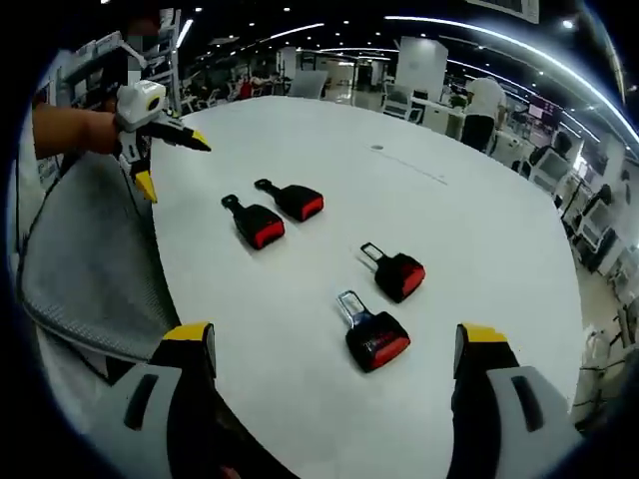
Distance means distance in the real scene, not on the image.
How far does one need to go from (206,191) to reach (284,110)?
3.460ft

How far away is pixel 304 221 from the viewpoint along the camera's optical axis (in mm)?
367

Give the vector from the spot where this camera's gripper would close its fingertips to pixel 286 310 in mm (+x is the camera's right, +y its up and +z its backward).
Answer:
(-51, -23, -115)

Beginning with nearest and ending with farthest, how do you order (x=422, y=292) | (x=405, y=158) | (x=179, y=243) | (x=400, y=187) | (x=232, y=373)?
(x=232, y=373), (x=422, y=292), (x=179, y=243), (x=400, y=187), (x=405, y=158)

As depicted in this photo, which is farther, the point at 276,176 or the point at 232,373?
the point at 276,176

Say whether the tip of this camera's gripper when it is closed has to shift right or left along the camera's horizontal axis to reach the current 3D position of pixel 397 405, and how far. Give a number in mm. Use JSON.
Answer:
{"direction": "right", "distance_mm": 69}

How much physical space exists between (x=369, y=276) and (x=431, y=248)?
0.132 m

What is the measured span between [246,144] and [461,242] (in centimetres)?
76.6

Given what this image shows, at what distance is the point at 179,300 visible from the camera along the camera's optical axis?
23.3 centimetres

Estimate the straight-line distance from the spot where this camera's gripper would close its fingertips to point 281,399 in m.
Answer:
0.113

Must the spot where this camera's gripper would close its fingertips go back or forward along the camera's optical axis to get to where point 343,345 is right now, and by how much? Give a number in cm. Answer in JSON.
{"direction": "forward", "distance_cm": 8.5}

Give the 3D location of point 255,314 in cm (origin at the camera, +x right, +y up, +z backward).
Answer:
(-8.4, -9.0, -23.4)

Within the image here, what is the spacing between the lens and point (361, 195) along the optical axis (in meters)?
0.447

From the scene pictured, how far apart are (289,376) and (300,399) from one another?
28mm

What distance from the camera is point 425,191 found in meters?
0.485

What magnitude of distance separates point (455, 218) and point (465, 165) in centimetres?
50.9

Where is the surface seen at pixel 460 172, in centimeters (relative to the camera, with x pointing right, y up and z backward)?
(49.6, 24.8, -63.3)

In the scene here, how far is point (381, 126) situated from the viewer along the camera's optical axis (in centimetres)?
102.5

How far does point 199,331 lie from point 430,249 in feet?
1.122

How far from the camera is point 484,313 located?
22.9 cm

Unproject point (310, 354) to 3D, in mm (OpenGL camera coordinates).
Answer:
(-16, -122, -201)

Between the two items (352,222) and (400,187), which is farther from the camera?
(400,187)

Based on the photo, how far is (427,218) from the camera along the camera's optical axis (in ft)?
1.300

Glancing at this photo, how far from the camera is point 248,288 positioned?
0.855 ft

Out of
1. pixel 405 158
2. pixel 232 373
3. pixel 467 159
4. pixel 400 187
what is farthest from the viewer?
pixel 467 159

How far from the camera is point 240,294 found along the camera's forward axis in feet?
0.829
